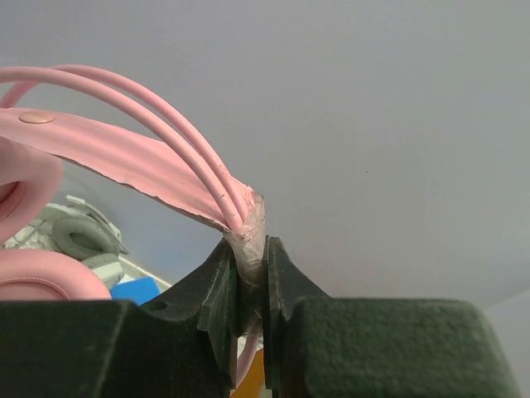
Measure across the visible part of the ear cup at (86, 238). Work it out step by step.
Real size ≈ 10.7 cm
Edge pixels: (53, 238), (115, 238)
Size in pixels = 115 - 53 = 62 px
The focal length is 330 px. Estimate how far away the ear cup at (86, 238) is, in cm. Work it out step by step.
Distance = focal length · real size / size in pixels = 330 · 10.7 / 62 = 57.0 cm
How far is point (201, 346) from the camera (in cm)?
6.3
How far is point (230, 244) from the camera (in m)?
0.116
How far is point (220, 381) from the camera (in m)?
0.085
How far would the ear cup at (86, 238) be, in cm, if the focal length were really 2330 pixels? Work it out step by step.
Distance = focal length · real size / size in pixels = 2330 · 10.7 / 62 = 402.1 cm
